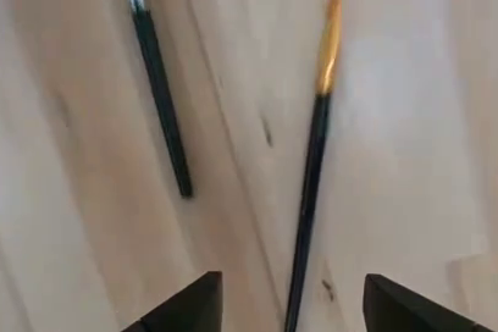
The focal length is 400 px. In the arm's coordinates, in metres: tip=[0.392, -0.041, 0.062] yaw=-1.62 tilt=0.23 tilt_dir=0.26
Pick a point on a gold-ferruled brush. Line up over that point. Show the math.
Gold-ferruled brush: pixel (308, 183)
Spot straight below the gripper: (291, 241)
Error right in the image ≈ 0.007 m
Error up in the image ≈ 0.025 m
Image right, in the arm's axes = (cos(yaw), sin(yaw)) = (cos(-1.62), sin(-1.62)) = (-0.049, -0.999)
Image up, in the arm's axes = (-sin(yaw), cos(yaw)) = (0.999, -0.049)
Move = error right * image right + error up * image up = 0.007 * (-0.049, -0.999) + 0.025 * (0.999, -0.049) = (0.025, -0.008) m
Target = tip + move = (0.392, -0.041) + (0.025, -0.008) = (0.417, -0.049) m
Distance to move = sqrt(0.025^2 + (-0.008)^2) = 0.026 m
Lined up before the move (within 0.02 m)? 0.026 >= 0.02, so no
